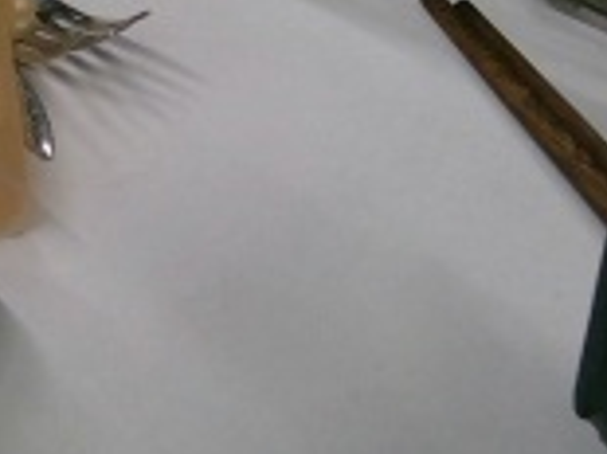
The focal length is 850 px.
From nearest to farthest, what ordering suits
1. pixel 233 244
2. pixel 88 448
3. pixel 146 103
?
1. pixel 88 448
2. pixel 233 244
3. pixel 146 103

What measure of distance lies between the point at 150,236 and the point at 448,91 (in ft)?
0.249

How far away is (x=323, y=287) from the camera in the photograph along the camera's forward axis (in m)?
0.166

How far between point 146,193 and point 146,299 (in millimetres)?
27

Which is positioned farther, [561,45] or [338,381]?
[561,45]

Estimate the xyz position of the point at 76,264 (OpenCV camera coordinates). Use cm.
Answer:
(-4.5, 0.8, 16.7)

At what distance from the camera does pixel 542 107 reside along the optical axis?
0.193m

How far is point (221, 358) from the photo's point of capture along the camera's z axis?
0.155 m

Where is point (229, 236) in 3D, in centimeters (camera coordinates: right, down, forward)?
(-1.5, 0.2, 17.3)

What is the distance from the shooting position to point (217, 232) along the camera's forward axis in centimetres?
17.3

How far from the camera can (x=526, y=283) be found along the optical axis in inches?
6.64

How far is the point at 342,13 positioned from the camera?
0.218 meters

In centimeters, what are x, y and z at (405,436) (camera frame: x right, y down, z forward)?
(1.5, 3.4, 14.8)

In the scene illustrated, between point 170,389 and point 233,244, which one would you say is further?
point 233,244

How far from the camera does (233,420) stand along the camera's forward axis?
5.81 inches

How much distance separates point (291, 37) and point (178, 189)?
55 mm

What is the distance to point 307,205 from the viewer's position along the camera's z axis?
17.8cm

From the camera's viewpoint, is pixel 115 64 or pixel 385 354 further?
pixel 115 64

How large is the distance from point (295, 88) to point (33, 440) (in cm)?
10.0

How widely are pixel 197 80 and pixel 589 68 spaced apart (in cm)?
8.7

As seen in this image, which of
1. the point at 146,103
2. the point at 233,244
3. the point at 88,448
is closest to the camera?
the point at 88,448

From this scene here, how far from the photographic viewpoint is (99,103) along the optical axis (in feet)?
0.641
